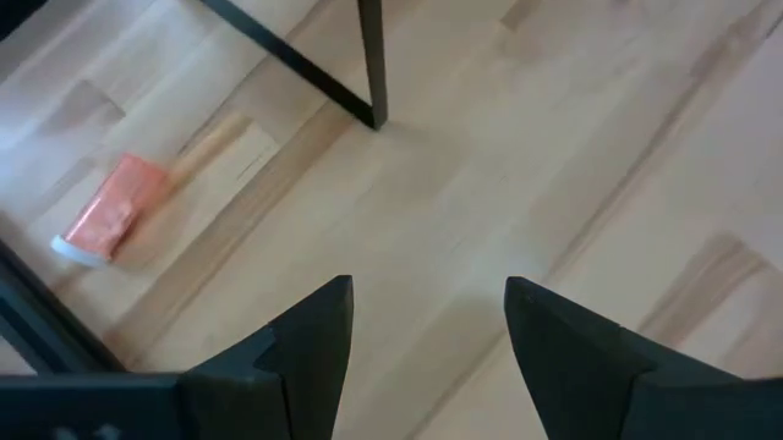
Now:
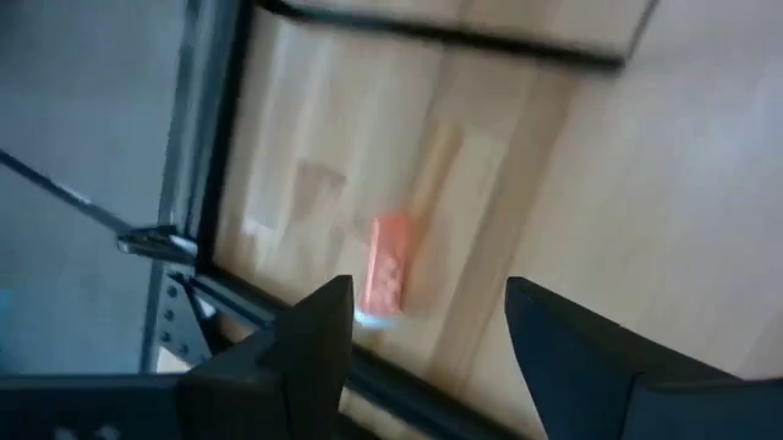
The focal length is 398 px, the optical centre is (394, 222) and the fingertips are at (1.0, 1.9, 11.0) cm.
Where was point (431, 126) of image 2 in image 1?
[226, 108]
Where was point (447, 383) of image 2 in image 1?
[124, 347]
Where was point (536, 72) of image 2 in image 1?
[323, 104]
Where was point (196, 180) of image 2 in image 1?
out of view
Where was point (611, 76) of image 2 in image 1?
[369, 131]
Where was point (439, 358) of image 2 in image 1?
[129, 321]
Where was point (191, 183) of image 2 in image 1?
out of view
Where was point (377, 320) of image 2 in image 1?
[78, 258]
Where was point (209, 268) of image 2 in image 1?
out of view
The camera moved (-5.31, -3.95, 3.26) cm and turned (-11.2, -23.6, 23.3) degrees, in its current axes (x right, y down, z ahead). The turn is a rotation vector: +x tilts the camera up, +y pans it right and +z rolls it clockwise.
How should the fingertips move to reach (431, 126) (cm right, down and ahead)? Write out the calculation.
Same point in image 1: (226, 108)
Lens distortion: small
Without the rotation = (226, 108) rotated by (11.2, 23.6, -23.3) degrees = (346, 79)
Parallax in x = 346 - 431 = -85 px
Pixels from centre = 346 - 394 = -48 px
Depth = (focal length * move right - pixels from centre * move ahead) / parallax = (398 * (-5.31) - (-48) * 3.26) / (-85) = (-2113.38 - (-156.48)) / (-85) = -1956.9 / (-85) = 23.0 cm
Right of the camera = (x - centre x) * depth / focal length = (431 - 394) * 23.0 / 398 = 2.1 cm
Down from the camera = (y - centre y) * depth / focal length = (126 - 222) * 23.0 / 398 = -5.5 cm
From the fingertips = (right, down, depth) - fingertips = (2.1, -5.5, 23.0) - (1.0, 1.9, 11.0) = (1.1, -7.4, 12.0) cm
Would closing now pinch that exact spot? no
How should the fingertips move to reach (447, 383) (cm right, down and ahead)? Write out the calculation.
Same point in image 1: (124, 347)
Lens distortion: small
Without the rotation = (124, 347) rotated by (11.2, 23.6, -23.3) degrees = (365, 304)
Parallax in x = 365 - 447 = -82 px
Pixels from centre = 365 - 394 = -29 px
Depth = (focal length * move right - pixels from centre * move ahead) / parallax = (398 * (-5.31) - (-29) * 3.26) / (-82) = (-2113.38 - (-94.54)) / (-82) = -2018.84 / (-82) = 24.6 cm
Right of the camera = (x - centre x) * depth / focal length = (447 - 394) * 24.6 / 398 = 3.3 cm
Down from the camera = (y - centre y) * depth / focal length = (383 - 222) * 24.6 / 398 = 10.0 cm
From the fingertips = (right, down, depth) - fingertips = (3.3, 10.0, 24.6) - (1.0, 1.9, 11.0) = (2.3, 8.1, 13.6) cm
Would closing now pinch that exact spot? no
